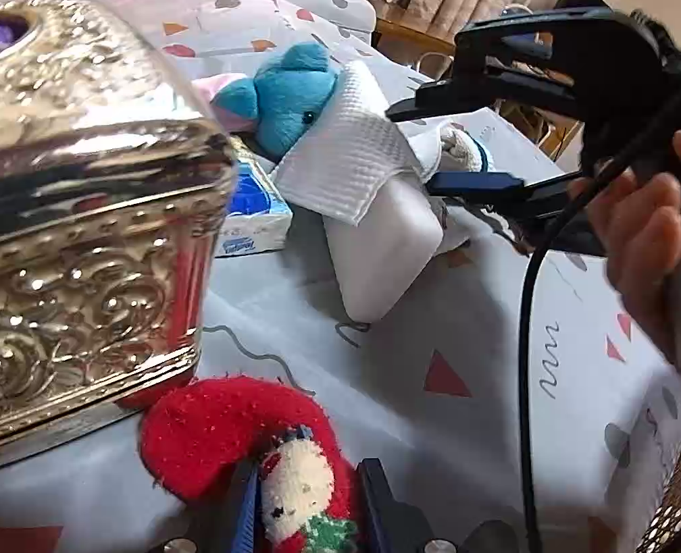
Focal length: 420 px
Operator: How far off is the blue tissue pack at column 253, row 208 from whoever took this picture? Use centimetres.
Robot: 18.4
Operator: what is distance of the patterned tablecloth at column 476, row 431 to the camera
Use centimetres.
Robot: 17.1
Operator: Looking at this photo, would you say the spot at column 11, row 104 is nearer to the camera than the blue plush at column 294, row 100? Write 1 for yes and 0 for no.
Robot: 1
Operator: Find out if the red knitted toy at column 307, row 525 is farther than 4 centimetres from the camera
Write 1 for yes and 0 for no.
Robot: 1
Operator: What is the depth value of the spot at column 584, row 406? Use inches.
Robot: 8.5
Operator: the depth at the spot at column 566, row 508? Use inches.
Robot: 6.2
